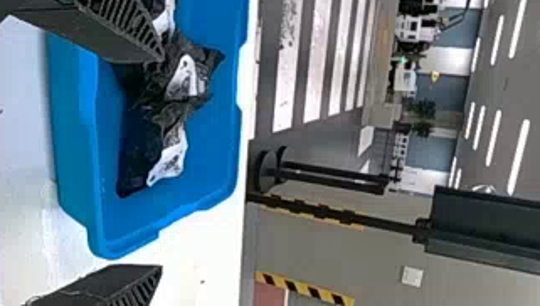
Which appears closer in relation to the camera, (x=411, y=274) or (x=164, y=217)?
(x=164, y=217)

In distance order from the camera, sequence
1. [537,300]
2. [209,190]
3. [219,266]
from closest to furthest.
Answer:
[209,190], [219,266], [537,300]

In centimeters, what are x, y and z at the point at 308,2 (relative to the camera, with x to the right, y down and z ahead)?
(32.3, -124.2, 301.5)

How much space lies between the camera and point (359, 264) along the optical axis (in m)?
2.53

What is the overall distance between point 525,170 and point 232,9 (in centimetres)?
593.5

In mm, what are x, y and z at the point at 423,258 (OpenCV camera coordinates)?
(1021, 703, 2340)

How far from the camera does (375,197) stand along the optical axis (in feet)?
9.41

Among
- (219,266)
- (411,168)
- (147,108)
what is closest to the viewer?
(147,108)

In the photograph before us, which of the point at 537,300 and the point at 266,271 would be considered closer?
the point at 537,300

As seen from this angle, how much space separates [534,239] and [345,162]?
4.34 metres

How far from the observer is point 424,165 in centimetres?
1082.8

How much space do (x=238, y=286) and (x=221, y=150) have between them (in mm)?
379

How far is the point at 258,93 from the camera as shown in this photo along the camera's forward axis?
2.47 m

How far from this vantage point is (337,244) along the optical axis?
2.58 meters

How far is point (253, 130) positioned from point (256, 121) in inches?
2.82

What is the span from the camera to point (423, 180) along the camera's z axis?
35.750ft

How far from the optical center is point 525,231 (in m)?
1.49

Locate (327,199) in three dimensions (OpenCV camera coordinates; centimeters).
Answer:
(44.2, 35.7, 277.0)

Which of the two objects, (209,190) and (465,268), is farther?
(465,268)

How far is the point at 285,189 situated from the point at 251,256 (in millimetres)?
583

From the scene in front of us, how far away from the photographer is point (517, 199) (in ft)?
5.08

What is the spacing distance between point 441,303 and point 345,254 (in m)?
0.71

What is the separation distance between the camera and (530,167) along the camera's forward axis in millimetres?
4849
